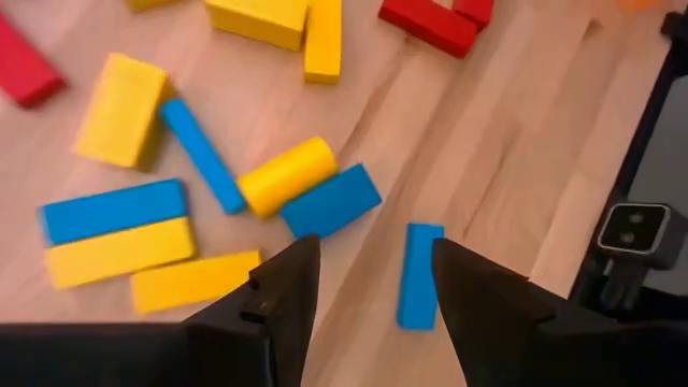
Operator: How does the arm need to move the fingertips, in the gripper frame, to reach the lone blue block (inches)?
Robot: 1.7 in right; 3.2 in down; 4.7 in forward
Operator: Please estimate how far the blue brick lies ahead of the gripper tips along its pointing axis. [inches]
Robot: 4.4 in
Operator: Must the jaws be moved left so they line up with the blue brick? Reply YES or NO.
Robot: YES
